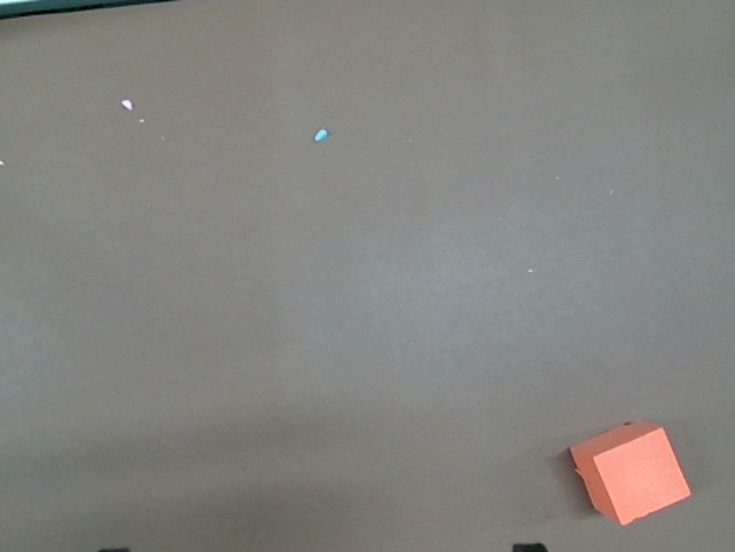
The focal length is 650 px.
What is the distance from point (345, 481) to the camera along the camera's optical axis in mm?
554

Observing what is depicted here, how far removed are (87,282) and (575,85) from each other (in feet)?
1.547

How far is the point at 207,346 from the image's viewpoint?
566 millimetres

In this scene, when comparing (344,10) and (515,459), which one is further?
(344,10)

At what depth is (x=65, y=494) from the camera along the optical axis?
0.551 metres

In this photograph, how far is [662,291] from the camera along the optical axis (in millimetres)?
573

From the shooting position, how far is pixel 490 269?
0.575m

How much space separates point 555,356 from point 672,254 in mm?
139

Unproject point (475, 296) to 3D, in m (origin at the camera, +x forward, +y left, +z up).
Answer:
(0.572, -0.096, -0.018)

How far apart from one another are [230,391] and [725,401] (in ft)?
1.438

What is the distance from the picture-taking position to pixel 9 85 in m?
0.589

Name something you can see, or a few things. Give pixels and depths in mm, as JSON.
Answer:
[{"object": "loose orange block", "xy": [630, 471], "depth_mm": 497}]

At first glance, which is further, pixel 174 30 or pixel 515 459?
pixel 174 30

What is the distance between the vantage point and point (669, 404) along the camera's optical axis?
56.2cm

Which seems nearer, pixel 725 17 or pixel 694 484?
pixel 694 484

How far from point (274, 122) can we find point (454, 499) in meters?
0.370

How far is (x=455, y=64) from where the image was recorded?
1.950ft

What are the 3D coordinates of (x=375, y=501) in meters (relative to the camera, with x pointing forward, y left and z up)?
(0.552, -0.007, -0.197)
